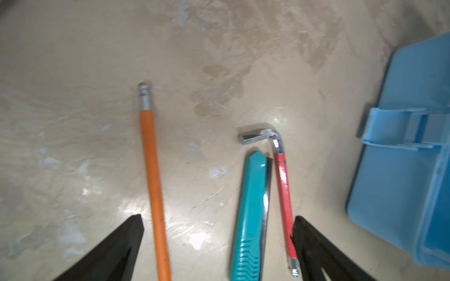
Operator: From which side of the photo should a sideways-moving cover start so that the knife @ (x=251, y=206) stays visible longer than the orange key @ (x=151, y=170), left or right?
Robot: left
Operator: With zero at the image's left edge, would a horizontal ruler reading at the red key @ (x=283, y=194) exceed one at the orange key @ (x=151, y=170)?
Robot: yes
